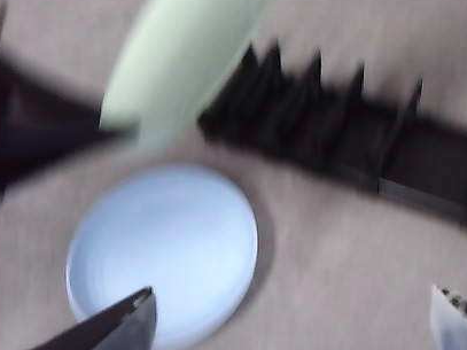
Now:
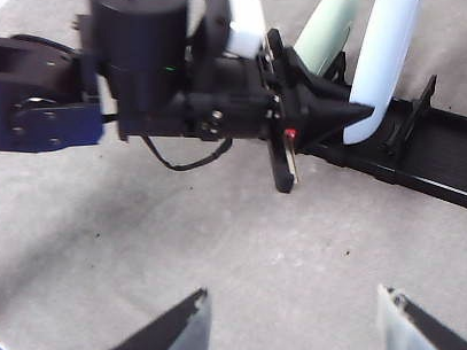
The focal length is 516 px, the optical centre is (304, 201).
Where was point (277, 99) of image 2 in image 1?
moved
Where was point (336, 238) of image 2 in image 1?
[316, 260]
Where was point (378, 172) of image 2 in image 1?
[359, 183]
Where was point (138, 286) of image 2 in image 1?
hidden
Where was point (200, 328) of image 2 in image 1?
on the gripper
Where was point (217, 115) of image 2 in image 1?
moved
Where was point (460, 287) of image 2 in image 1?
hidden
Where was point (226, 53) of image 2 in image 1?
moved
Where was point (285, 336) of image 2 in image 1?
out of view
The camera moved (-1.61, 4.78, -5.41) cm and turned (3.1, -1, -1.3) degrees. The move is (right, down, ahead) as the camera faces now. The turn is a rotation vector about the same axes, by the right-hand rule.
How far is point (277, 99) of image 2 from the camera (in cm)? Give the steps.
Match in image 1: it moved, so can't triangulate
Depth by eye ≈ 39.7 cm
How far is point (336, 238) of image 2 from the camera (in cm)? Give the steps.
Match in image 1: (316, 260)
Lens distortion: small
With the camera's turn undone = (316, 260) rotated by (-3.1, 1, 1.3) degrees = (323, 289)
Shift in y = 289 - 238 = 51 px
Pixels from centre = 289 - 201 = 88 px
Depth = (focal length · move down - pixels from centre · move ahead) / shift = (516 · 4.78 - 88 · (-5.41)) / 51 = (2466.48 - (-476.08)) / 51 = 2942.56 / 51 = 57.7 cm
